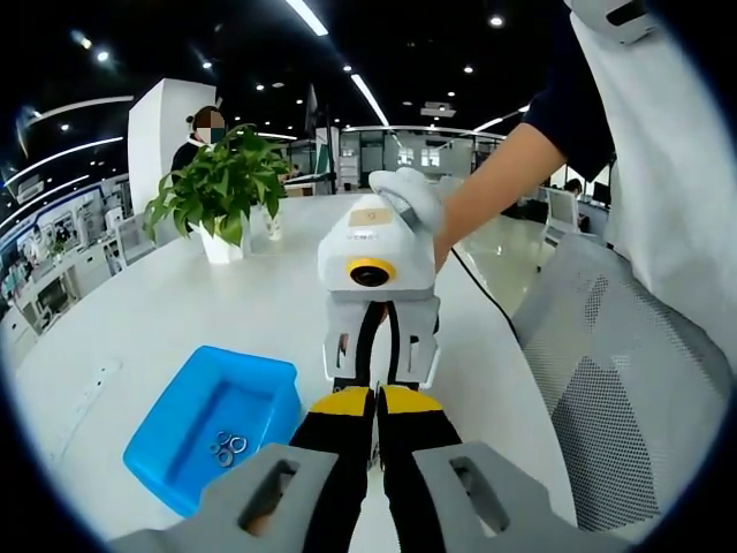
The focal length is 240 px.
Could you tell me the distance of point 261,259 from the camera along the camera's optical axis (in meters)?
0.563

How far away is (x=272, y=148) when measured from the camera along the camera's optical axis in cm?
48.4

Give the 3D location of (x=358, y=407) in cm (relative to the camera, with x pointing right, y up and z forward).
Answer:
(-0.6, -5.3, 9.0)

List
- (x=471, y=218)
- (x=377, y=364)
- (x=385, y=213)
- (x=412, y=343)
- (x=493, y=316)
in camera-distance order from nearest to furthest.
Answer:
(x=385, y=213) → (x=412, y=343) → (x=471, y=218) → (x=377, y=364) → (x=493, y=316)

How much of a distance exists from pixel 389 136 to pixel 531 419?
5.831m

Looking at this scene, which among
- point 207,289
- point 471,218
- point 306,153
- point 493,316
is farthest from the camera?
point 306,153

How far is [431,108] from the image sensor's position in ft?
14.513

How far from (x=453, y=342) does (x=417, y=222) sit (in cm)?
20.2

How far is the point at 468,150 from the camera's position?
16.318ft

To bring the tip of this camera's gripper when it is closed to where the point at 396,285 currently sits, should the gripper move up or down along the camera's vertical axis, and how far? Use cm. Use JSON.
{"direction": "up", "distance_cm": 5.4}

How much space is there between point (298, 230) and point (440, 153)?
5367mm

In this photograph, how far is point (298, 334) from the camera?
31.4 centimetres

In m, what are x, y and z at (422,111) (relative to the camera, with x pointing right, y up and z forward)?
(1.096, 3.766, 4.507)

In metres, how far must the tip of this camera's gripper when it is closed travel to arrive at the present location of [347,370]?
0.053

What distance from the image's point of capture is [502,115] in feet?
13.496

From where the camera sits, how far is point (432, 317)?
0.553ft

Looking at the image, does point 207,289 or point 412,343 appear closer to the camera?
point 412,343

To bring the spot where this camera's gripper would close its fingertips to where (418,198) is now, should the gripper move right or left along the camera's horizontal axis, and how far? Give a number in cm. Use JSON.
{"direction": "right", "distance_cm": 2.3}

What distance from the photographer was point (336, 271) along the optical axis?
0.473 ft

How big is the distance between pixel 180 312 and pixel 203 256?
342mm

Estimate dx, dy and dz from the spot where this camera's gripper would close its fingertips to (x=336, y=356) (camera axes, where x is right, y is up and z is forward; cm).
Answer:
(-3.0, 0.1, 5.4)

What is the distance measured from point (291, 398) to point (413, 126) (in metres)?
6.007

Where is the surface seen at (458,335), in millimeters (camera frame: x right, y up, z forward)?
(114, -78, 305)

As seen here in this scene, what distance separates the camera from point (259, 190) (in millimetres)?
471

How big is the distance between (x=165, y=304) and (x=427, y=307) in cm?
50.9

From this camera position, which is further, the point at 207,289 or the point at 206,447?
the point at 207,289

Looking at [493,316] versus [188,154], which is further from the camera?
[188,154]
